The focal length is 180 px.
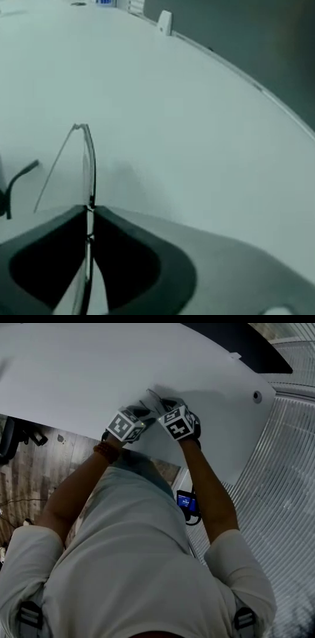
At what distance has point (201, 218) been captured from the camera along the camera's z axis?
16.3cm

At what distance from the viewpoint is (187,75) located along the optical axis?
291 millimetres

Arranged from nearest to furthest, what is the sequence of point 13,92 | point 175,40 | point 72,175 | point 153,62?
point 72,175 → point 13,92 → point 153,62 → point 175,40

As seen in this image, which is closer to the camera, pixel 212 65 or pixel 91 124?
pixel 91 124

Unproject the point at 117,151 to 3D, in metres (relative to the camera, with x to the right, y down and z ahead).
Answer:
(-0.039, -0.006, 0.174)

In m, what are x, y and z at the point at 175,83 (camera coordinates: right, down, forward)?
(0.033, -0.112, 0.267)

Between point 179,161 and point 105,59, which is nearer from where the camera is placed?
point 179,161

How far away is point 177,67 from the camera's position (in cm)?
30.1

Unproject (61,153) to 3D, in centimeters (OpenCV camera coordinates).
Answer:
(-9.0, -0.1, 15.2)

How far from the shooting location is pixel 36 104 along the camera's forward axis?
171 mm

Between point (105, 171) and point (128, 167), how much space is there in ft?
0.07

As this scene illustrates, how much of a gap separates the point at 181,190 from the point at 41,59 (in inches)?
11.63

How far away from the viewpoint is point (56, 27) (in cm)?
31.2

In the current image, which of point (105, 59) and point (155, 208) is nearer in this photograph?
point (155, 208)

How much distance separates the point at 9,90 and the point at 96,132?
14.6cm

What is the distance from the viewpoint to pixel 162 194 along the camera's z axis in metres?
0.16

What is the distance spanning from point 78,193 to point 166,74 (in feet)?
0.76

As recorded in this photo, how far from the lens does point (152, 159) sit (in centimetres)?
18.0

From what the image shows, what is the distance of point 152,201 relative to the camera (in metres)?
0.16

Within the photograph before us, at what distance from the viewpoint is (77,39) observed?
290mm

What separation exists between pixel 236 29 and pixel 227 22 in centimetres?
2.5

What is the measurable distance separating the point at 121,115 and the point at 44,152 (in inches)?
3.86

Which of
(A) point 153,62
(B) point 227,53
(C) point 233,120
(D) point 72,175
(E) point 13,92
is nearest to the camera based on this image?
(D) point 72,175
